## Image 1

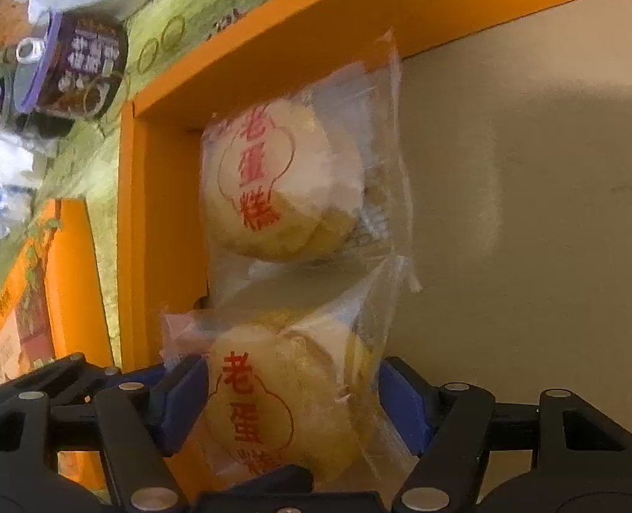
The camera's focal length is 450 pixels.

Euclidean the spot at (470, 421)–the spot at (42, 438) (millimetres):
78
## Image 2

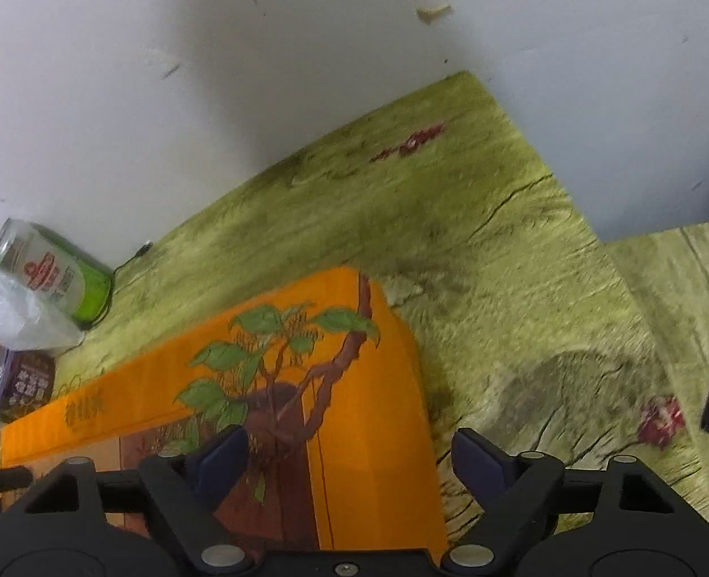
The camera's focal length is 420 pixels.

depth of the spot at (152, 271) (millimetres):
433
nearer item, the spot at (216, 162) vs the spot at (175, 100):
spot at (175, 100)
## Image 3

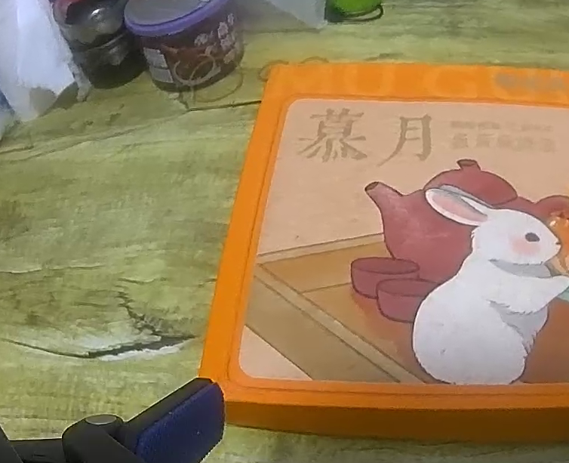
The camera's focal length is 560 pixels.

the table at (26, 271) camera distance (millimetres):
428
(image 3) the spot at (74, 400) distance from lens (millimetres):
353
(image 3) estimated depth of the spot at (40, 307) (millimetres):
403
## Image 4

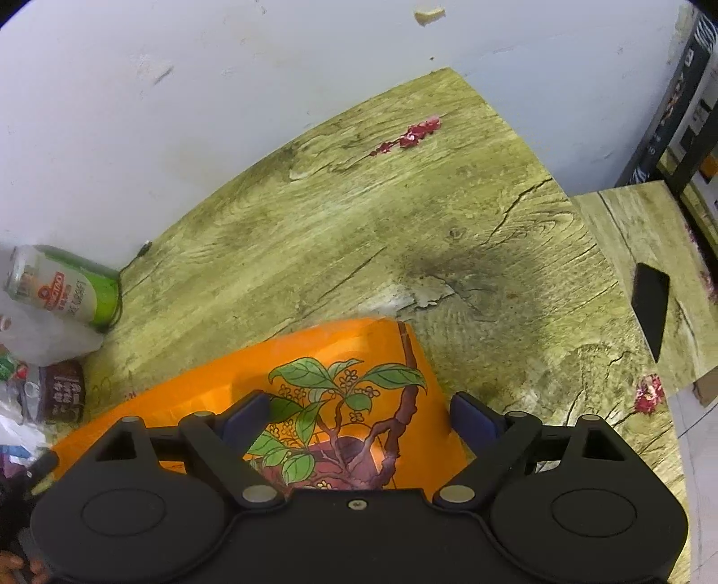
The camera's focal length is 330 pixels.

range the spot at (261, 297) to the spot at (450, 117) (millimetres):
225
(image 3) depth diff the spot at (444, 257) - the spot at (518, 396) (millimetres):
54
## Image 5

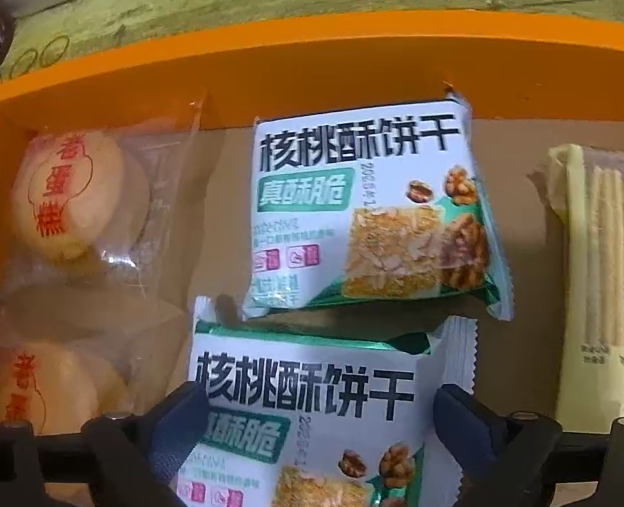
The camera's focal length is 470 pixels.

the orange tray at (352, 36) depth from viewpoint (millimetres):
171
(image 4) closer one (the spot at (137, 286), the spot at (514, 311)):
spot at (514, 311)
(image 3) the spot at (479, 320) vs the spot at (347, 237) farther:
spot at (347, 237)
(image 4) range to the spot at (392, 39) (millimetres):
223
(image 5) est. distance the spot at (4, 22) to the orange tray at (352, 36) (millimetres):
350
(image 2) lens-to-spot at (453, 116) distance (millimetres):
328
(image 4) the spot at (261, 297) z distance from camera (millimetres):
271
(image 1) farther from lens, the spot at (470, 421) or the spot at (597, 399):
spot at (597, 399)
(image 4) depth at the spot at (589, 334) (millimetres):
180
